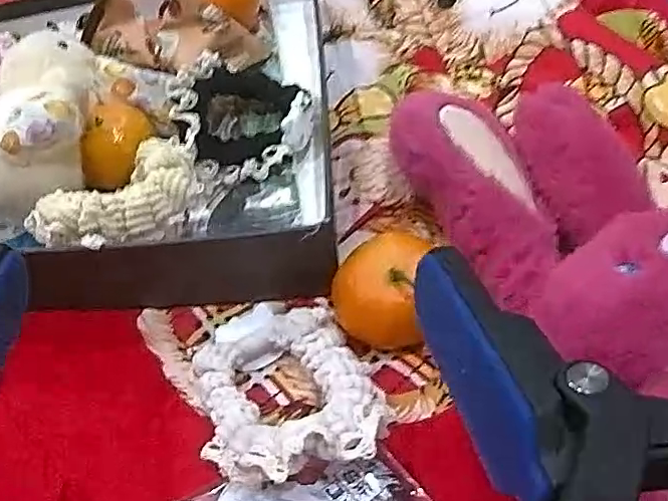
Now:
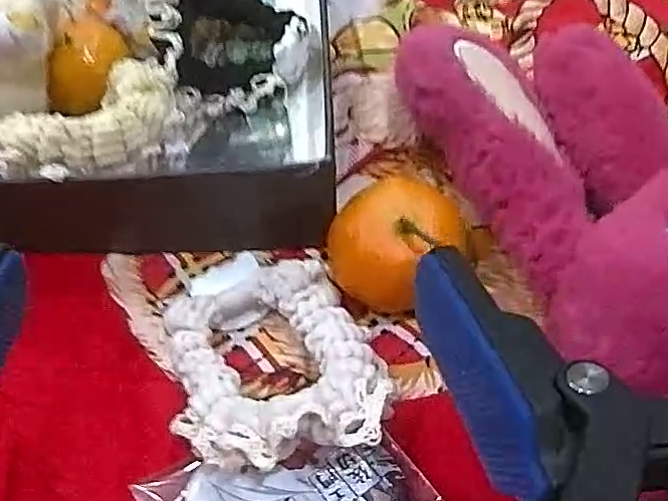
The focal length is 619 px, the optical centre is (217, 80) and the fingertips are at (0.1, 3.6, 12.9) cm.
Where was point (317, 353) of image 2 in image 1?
[324, 386]
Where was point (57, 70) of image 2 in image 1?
[90, 150]
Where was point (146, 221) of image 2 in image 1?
[174, 279]
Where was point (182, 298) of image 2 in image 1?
[208, 345]
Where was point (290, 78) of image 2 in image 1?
[297, 147]
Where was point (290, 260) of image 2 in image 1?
[300, 308]
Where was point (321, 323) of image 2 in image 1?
[327, 361]
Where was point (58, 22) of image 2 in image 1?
[89, 107]
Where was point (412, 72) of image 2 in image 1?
[404, 138]
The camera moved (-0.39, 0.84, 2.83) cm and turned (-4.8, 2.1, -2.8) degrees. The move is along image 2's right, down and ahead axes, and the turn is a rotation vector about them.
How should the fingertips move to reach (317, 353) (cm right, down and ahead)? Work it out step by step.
Same point in image 1: (324, 386)
Lens distortion: too large to triangulate
Depth by eye: about 14.4 cm
Right of the camera: about 2.5 cm
Down from the camera: about 6.9 cm
Offset = (right, down, depth) - fingertips = (2.5, 6.9, 14.4) - (0.1, 3.6, 12.9) = (2.4, 3.3, 1.5) cm
Between the fingers? no
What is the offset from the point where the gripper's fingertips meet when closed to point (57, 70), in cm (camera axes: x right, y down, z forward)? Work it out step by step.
Same point in image 1: (90, 150)
Lens distortion: too large to triangulate
Depth by eye: about 21.8 cm
Right of the camera: about -5.8 cm
Down from the camera: about -0.4 cm
Offset = (right, down, depth) - fingertips = (-5.8, -0.4, 21.8) - (0.1, 3.6, 12.9) = (-5.9, -4.0, 8.9) cm
Between the fingers? no
